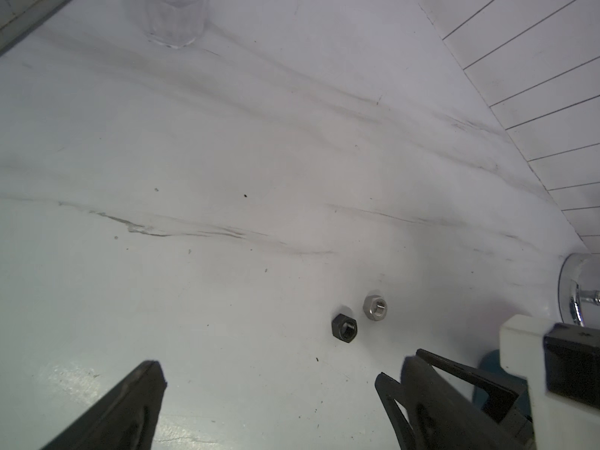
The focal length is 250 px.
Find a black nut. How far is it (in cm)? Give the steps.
Pixel: (343, 324)
Opposite edges: (332, 321), (356, 334)
Apparent span = √((356 - 332)² + (334 - 321)²) = 27 px
Actual span ≈ 2.9 cm
Distance from the camera = focal length × actual span / apparent span = 250 × 2.9 / 27 = 26.9 cm
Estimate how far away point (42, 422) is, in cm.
17.4
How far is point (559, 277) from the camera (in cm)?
44.9
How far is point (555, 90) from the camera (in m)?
0.345
